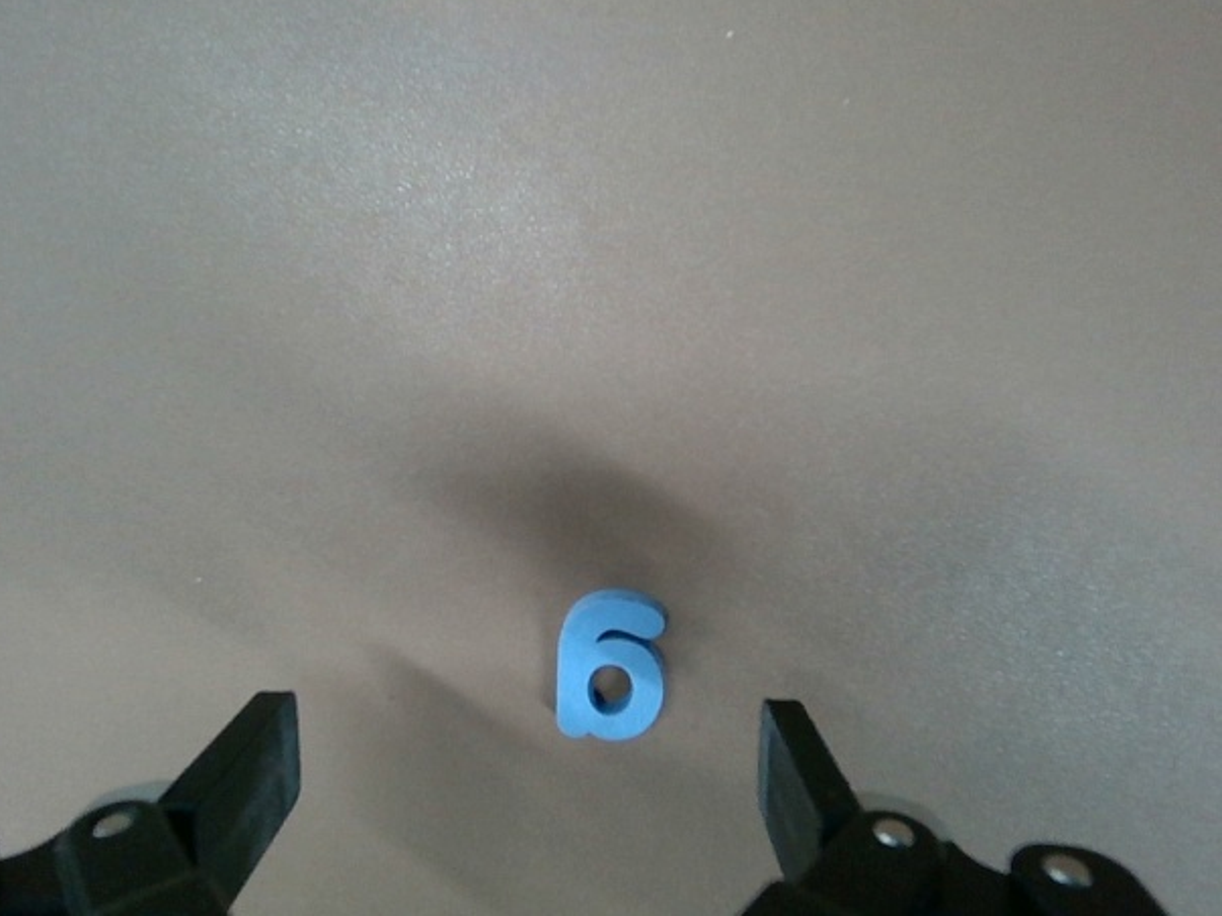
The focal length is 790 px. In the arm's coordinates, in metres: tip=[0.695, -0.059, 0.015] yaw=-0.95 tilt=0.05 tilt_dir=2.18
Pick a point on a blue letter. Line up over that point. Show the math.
Blue letter: at (611, 623)
Spot straight below the gripper: (540, 696)
Offset right in the image: about 0.018 m
Offset up in the image: about 0.019 m
Image right, in the arm's axes = (cos(yaw), sin(yaw)) = (cos(-0.95), sin(-0.95)) = (0.582, -0.813)
Image up, in the arm's axes = (-sin(yaw), cos(yaw)) = (0.813, 0.582)
Move = offset right * image right + offset up * image up = 0.018 * (0.582, -0.813) + 0.019 * (0.813, 0.582) = (0.026, -0.004) m
Goal = tip + move = (0.695, -0.059) + (0.026, -0.004) = (0.721, -0.063) m
Distance to move = sqrt(0.026^2 + (-0.004)^2) = 0.026 m
Lined up to begin with (within 0.02 m)? 0.026 >= 0.02, so no
